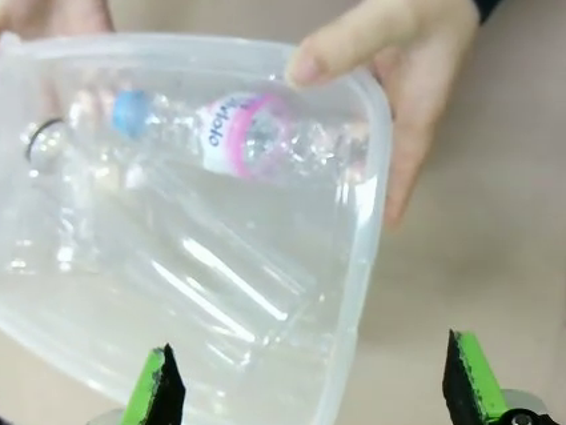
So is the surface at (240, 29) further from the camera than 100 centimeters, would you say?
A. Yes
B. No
B. No
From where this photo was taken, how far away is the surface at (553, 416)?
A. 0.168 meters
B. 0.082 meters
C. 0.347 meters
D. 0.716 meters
C. 0.347 meters
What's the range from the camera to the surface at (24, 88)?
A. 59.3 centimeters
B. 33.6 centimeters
B. 33.6 centimeters
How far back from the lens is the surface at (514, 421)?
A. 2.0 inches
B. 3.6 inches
B. 3.6 inches
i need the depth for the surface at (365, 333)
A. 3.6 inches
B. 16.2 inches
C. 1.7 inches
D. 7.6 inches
B. 16.2 inches
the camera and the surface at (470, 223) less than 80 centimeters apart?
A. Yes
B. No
A. Yes
